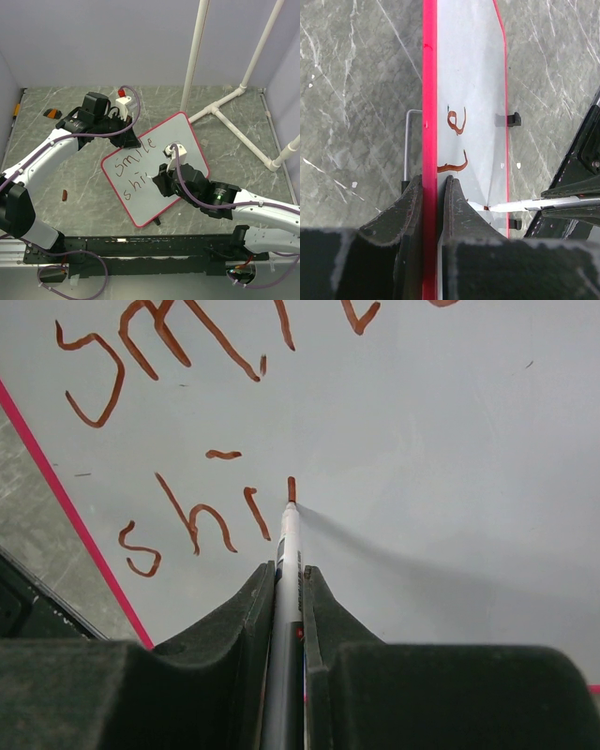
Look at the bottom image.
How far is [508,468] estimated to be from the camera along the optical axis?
168 millimetres

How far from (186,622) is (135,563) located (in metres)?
0.048

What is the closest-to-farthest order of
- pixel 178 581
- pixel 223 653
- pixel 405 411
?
1. pixel 223 653
2. pixel 405 411
3. pixel 178 581

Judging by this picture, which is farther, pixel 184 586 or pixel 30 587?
pixel 30 587

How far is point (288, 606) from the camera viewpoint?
114 mm

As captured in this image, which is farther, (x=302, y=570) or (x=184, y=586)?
(x=184, y=586)

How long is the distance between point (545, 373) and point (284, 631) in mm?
133

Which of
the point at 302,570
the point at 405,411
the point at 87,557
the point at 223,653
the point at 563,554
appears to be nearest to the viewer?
the point at 223,653

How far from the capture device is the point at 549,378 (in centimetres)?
14.8

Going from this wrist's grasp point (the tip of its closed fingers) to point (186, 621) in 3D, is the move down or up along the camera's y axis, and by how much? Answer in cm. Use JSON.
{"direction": "down", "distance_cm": 4.0}

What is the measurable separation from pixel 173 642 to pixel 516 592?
0.595ft

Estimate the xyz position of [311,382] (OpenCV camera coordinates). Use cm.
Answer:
(0.5, -5.7, 16.1)

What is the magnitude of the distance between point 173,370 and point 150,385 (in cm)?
1.3

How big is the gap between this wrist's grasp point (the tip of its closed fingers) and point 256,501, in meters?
0.056

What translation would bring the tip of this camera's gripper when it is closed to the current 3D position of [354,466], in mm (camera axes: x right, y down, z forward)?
(28, -44, 28)

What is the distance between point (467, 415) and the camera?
159 mm

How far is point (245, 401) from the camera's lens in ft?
0.553

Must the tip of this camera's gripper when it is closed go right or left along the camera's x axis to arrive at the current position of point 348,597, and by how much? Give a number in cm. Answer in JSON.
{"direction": "right", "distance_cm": 3.0}

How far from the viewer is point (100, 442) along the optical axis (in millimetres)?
187

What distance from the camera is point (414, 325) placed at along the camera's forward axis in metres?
0.145

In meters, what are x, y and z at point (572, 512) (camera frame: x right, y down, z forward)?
(0.119, -0.005, 0.175)

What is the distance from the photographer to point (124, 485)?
19.8 cm

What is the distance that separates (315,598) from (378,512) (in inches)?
3.44

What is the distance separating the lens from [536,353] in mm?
144

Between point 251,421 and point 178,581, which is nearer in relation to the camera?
point 251,421

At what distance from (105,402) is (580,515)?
0.213 m

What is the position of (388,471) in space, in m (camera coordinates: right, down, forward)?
(0.039, -0.023, 0.176)
